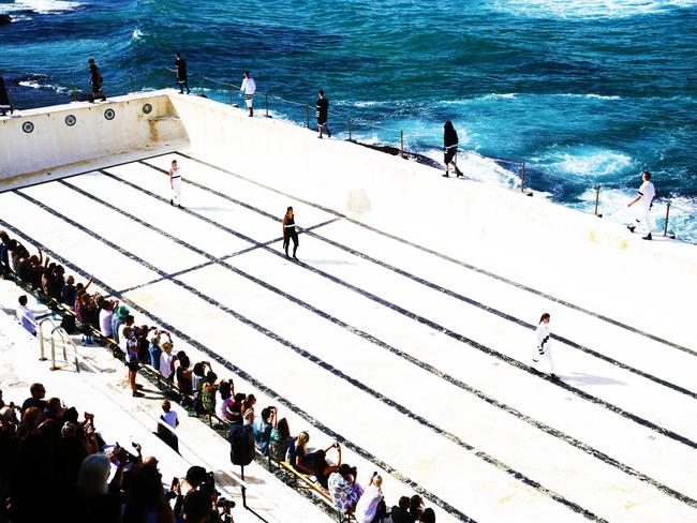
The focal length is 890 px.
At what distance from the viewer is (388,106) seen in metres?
34.8

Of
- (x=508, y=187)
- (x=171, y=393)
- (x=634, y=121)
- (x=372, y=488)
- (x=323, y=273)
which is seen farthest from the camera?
(x=634, y=121)

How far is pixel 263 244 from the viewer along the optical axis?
1858 cm

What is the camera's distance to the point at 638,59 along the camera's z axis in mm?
40250

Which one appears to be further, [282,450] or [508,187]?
[508,187]

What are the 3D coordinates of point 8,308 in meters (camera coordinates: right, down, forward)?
(-5.79, 0.79, 15.09)

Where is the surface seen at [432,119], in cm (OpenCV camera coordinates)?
(311, -524, 3275)

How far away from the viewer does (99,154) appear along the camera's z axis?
23469mm

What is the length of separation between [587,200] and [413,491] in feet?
49.9

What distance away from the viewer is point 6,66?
141ft

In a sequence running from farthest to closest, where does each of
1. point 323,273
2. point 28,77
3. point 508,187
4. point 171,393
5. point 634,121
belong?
1. point 28,77
2. point 634,121
3. point 508,187
4. point 323,273
5. point 171,393

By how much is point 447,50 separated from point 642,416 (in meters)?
33.1

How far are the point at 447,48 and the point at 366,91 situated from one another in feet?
28.0

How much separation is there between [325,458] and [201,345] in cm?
404

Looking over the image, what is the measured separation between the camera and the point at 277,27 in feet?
158

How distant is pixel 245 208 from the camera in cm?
2038

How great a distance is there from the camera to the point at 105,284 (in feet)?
55.6

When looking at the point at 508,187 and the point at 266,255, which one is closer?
the point at 266,255

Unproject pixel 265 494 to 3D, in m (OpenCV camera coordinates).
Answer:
(-1.05, 2.93, 11.16)

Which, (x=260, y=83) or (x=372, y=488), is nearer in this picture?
(x=372, y=488)

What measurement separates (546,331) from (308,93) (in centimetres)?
2481

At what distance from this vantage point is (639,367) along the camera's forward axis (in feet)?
45.8

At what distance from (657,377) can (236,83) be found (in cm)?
2758
